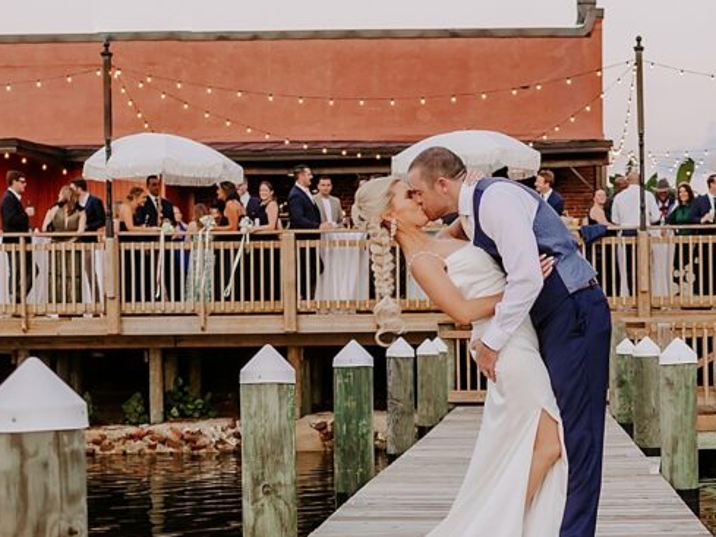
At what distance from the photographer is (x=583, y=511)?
583cm

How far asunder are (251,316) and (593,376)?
47.2 feet

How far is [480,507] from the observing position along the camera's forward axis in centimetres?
606

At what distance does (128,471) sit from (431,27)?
12701mm

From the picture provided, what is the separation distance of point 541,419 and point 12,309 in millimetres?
15573

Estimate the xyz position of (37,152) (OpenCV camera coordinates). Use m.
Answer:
(-5.38, -1.94, 26.11)

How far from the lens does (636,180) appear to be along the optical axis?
2093 centimetres

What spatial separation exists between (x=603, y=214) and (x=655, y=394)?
881 centimetres

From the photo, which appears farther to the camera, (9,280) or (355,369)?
(9,280)

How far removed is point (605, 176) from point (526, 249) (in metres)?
21.4

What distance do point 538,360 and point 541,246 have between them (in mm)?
464

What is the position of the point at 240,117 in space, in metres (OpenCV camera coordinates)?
(-2.06, -2.67, 27.14)

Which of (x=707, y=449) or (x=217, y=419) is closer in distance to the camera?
(x=707, y=449)

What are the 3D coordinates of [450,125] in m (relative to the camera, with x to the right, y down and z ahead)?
(1.64, -2.55, 26.81)

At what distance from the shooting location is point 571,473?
589 centimetres

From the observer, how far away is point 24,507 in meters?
3.95

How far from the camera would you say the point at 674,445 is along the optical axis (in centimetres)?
1002

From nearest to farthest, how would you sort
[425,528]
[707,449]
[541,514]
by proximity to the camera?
[541,514], [425,528], [707,449]

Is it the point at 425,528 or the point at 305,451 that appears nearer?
the point at 425,528

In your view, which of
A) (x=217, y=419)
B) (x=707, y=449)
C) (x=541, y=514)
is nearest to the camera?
(x=541, y=514)

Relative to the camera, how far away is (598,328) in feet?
20.1

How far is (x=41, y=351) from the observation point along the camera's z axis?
22820 millimetres

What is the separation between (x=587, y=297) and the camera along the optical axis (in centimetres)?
611
